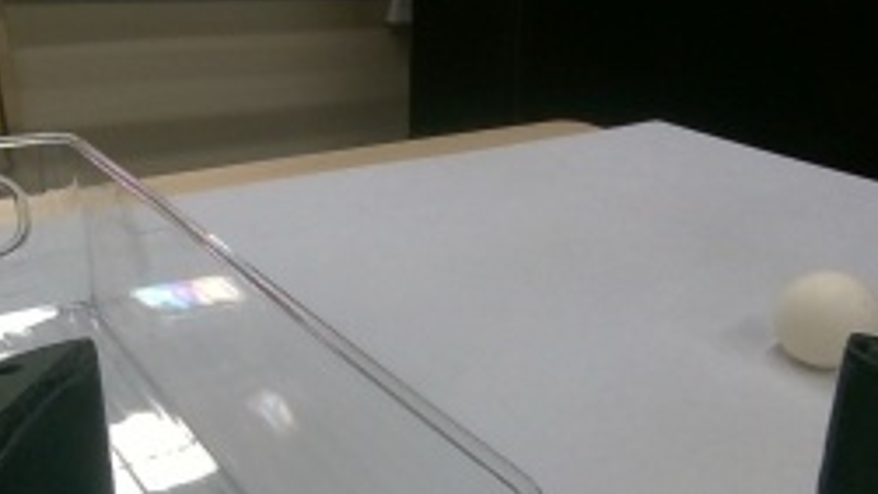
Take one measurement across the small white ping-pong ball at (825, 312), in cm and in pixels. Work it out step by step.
Actual size ≈ 3.8 cm
Edges: (782, 349), (860, 284)
Apparent size = √((860 − 782)² + (349 − 284)²) = 102 px
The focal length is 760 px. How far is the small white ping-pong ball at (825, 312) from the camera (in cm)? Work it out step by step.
Distance = focal length × actual size ÷ apparent size = 760 × 3.8 ÷ 102 = 28.3 cm
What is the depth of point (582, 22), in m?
1.33
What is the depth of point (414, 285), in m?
0.37
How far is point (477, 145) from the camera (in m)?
0.67
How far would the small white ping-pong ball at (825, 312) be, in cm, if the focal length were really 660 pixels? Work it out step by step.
Distance = focal length × actual size ÷ apparent size = 660 × 3.8 ÷ 102 = 24.6 cm
